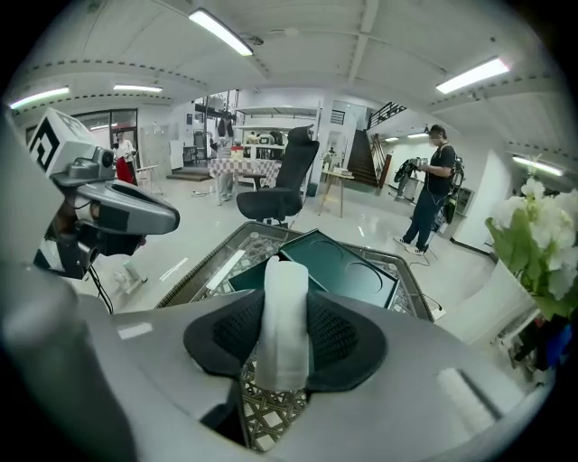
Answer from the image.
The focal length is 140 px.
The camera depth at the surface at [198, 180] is 3428 millimetres.
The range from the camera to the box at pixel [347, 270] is 266 millimetres.
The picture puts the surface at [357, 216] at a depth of 2423 millimetres.
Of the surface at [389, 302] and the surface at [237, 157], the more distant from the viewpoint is the surface at [237, 157].
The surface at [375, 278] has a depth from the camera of 248 millimetres.
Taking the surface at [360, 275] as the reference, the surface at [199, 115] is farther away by 4154 millimetres.
